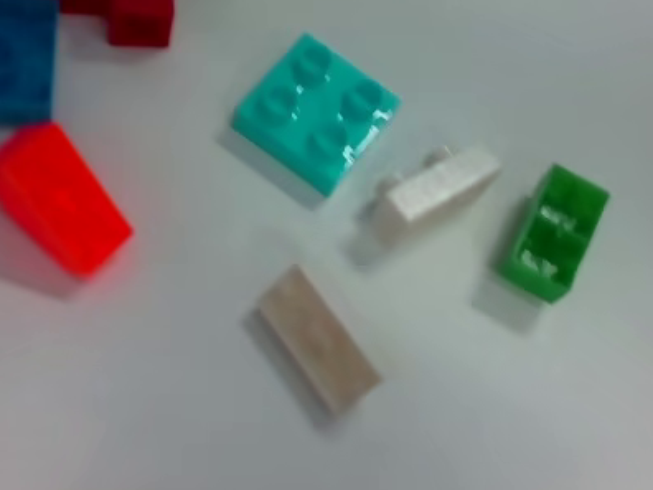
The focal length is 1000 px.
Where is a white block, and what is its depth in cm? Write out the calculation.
Position in the image: (449, 183)
Opposite edges: (374, 222), (492, 157)
Size in pixels = sqrt((492 - 374)^2 + (222 - 157)^2) = 135 px
Real size: about 3.4 cm
Depth = focal length * real size / size in pixels = 1000 * 3.4 / 135 = 25.2 cm
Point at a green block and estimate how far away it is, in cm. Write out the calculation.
Position in the image: (559, 226)
Opposite edges: (528, 291), (583, 178)
Size in pixels = sqrt((583 - 528)^2 + (291 - 178)^2) = 126 px
Real size: about 3.3 cm
Depth = focal length * real size / size in pixels = 1000 * 3.3 / 126 = 26.2 cm
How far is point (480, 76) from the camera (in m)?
0.279
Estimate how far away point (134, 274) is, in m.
0.237
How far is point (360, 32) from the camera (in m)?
0.278
